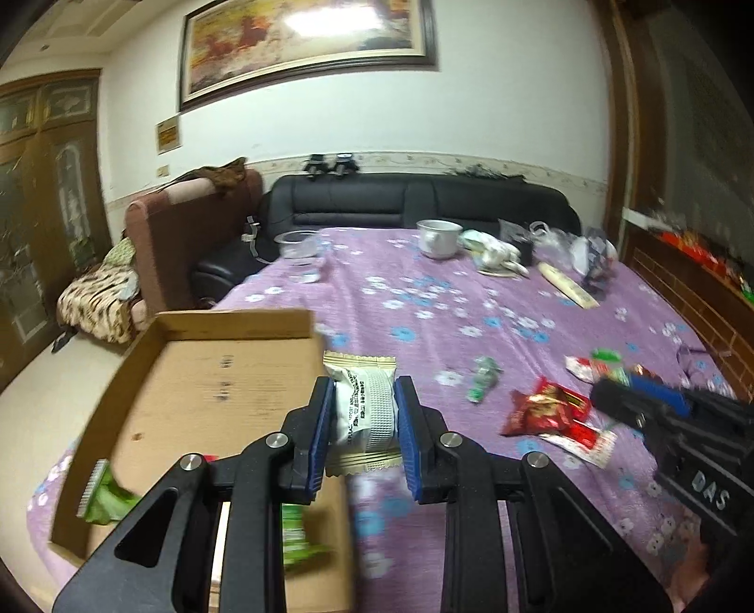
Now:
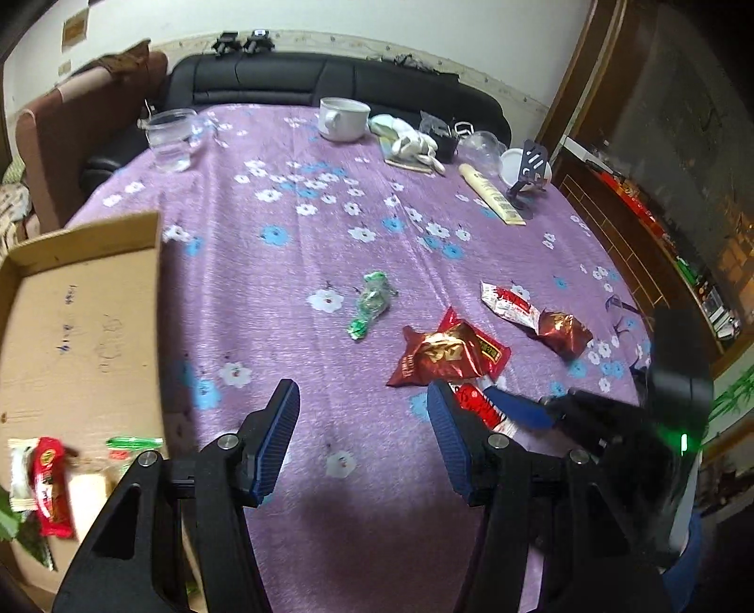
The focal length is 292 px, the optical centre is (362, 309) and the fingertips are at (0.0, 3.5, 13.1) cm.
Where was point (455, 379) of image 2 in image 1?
[552, 429]
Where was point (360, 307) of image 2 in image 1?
[476, 381]
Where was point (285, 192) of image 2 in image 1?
[405, 302]
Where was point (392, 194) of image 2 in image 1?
[488, 298]
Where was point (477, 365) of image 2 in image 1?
[568, 417]
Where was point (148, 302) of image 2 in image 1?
[306, 376]
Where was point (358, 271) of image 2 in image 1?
[471, 357]
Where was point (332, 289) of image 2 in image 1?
[452, 370]
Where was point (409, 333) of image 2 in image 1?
[516, 396]
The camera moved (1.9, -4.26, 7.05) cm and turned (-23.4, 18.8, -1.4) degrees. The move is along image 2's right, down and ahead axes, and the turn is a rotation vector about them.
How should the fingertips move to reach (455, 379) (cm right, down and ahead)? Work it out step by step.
In image 1: (552, 429)
Lens distortion: too large to triangulate
Depth by eye: about 19.0 cm
Right of the camera: about 6.4 cm
Down from the camera: about 4.9 cm
Offset = (right, down, depth) - fingertips = (6.4, 4.9, 19.0) - (0.0, 3.5, 13.1) = (6.4, 1.4, 5.9) cm
Between the fingers? no
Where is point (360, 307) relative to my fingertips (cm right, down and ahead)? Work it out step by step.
In image 1: (476, 381)
Lens distortion: too large to triangulate
Depth by eye: about 21.9 cm
Right of the camera = (x - centre x) * depth / focal length = (360 - 362) * 21.9 / 292 = -0.1 cm
Down from the camera = (y - centre y) * depth / focal length = (307 - 309) * 21.9 / 292 = -0.1 cm
Offset = (right, down, depth) - fingertips = (-0.1, -0.1, 21.9) - (0.0, 3.5, 13.1) = (-0.1, -3.6, 8.8) cm
Between the fingers? no
